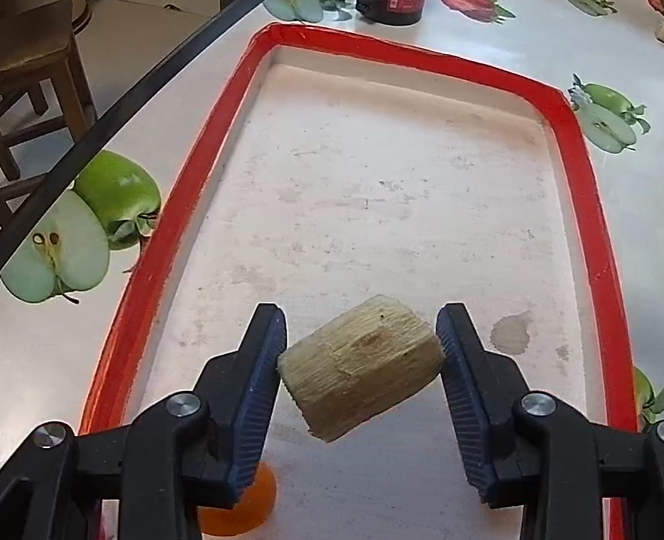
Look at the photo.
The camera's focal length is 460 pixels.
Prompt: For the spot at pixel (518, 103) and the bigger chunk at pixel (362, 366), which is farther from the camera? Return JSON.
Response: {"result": "spot at pixel (518, 103)"}

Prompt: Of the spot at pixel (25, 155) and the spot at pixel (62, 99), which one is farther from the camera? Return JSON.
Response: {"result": "spot at pixel (25, 155)"}

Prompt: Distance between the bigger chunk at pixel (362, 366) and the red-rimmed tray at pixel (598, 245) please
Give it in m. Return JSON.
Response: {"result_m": 0.169}

